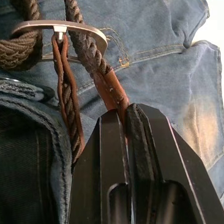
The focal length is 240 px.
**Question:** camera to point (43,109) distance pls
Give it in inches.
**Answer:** 4.8

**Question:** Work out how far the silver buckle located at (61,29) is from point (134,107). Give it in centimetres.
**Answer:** 4.5

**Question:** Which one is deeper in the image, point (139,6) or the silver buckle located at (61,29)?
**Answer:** point (139,6)

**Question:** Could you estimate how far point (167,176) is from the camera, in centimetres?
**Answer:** 6.1

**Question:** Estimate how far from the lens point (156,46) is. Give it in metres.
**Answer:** 0.289

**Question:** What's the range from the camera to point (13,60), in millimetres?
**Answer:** 117

